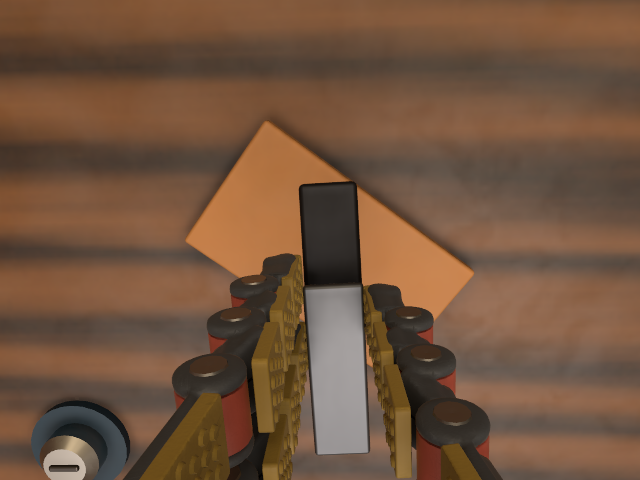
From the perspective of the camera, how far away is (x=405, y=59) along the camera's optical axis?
25.6 cm

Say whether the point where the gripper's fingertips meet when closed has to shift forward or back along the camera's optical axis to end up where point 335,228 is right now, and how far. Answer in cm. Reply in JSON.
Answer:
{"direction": "forward", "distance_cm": 2.1}

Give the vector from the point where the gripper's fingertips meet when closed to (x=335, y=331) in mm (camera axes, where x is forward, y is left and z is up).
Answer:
(17, -1, -3)

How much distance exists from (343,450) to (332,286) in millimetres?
69

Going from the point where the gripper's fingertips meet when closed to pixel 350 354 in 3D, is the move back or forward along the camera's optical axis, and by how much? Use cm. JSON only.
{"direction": "forward", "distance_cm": 2.0}

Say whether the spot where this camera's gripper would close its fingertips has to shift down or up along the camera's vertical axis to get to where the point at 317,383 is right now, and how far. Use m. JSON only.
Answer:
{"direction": "down", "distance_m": 0.023}

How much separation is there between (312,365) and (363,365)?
19mm

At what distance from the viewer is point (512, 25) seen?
250 millimetres

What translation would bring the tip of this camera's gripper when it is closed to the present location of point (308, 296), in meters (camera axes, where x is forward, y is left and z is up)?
(0.014, 0.009, 0.010)

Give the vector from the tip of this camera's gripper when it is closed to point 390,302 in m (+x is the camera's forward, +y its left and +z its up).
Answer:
(-0.002, -0.018, 0.010)

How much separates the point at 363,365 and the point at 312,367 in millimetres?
19

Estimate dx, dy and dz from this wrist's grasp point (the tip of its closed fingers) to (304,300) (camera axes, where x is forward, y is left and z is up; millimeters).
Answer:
(15, 10, 9)

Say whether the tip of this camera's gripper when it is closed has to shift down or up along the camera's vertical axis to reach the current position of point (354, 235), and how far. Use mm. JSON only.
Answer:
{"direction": "up", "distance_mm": 32}

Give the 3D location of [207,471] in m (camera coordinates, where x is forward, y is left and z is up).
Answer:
(0.087, 0.020, -0.040)

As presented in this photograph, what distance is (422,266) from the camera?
0.273m

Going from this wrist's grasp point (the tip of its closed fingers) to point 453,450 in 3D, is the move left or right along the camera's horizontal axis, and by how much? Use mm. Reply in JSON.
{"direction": "right", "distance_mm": 20}

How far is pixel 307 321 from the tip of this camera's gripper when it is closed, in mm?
19

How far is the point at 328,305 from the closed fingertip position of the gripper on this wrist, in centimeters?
1.6

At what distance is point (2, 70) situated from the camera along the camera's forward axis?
262mm

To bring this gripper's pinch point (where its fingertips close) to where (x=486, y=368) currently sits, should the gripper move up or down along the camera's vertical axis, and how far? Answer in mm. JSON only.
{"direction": "down", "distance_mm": 46}
